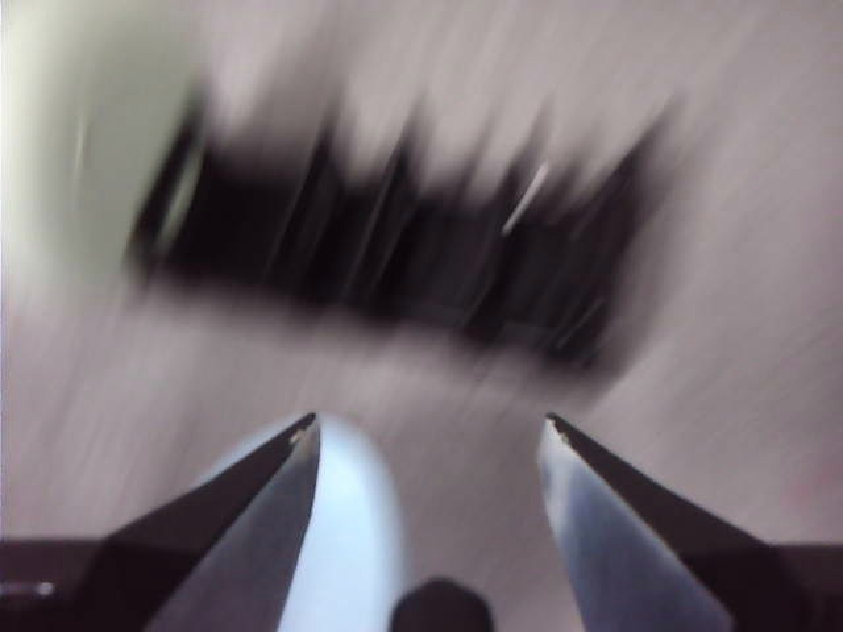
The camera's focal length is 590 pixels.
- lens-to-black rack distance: 14in
